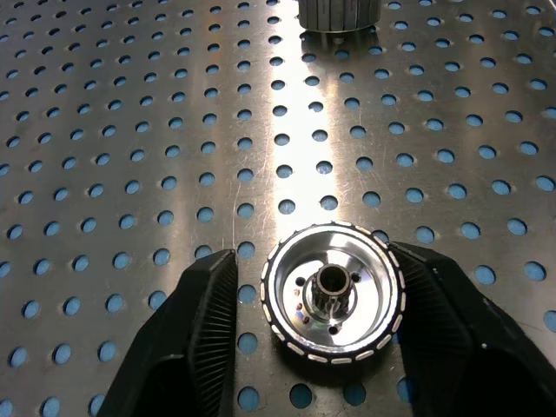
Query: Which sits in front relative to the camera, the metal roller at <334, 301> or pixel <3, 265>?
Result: The metal roller at <334, 301>.
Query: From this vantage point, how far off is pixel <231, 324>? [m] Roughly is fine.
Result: 0.10 meters.
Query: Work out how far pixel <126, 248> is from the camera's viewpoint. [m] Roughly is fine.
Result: 0.13 meters.
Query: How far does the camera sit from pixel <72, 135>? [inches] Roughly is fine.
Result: 6 inches.
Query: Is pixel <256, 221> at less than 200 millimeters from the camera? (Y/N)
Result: Y.
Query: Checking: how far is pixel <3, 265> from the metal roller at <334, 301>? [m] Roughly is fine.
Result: 0.13 meters.
